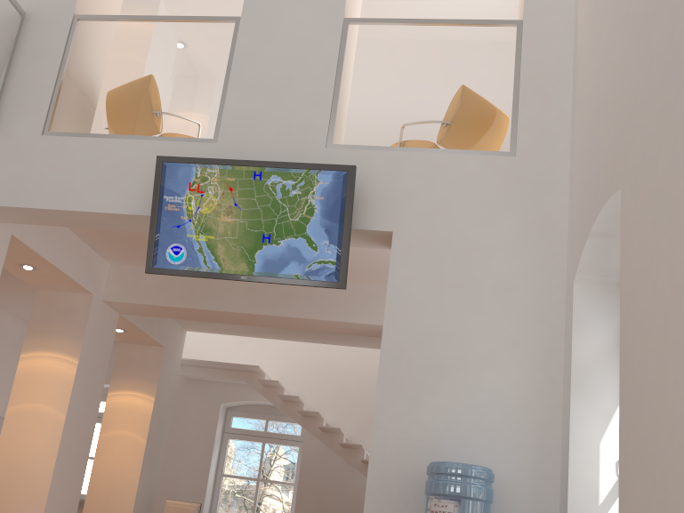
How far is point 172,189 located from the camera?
17.6 feet

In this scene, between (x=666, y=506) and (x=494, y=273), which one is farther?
(x=494, y=273)

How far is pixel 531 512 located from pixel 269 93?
132 inches

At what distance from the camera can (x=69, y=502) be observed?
25.1 feet

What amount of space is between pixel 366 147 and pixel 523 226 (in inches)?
47.6

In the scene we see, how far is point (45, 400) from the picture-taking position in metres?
7.53

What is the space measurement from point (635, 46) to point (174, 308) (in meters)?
5.63

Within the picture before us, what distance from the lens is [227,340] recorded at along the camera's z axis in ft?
39.0

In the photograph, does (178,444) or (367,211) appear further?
(178,444)

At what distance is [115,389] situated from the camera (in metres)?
9.82

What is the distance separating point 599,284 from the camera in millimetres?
4711

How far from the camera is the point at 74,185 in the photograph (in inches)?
225

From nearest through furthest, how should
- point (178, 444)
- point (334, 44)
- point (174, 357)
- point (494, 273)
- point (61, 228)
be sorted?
1. point (494, 273)
2. point (334, 44)
3. point (61, 228)
4. point (174, 357)
5. point (178, 444)

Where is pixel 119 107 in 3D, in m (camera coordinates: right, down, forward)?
(-1.69, -1.14, 5.94)

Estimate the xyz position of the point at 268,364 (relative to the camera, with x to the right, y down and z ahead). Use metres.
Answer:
(-1.10, 1.62, 11.69)

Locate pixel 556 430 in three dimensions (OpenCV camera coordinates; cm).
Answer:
(127, 104, 475)

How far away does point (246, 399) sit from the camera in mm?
11545

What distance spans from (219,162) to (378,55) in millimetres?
1465

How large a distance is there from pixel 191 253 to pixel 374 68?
190cm

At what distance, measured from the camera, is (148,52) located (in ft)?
20.0

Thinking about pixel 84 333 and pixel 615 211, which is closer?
pixel 615 211

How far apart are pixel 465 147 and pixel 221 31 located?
2.11 meters

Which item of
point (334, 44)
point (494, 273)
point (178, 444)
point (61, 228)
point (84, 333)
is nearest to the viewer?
point (494, 273)
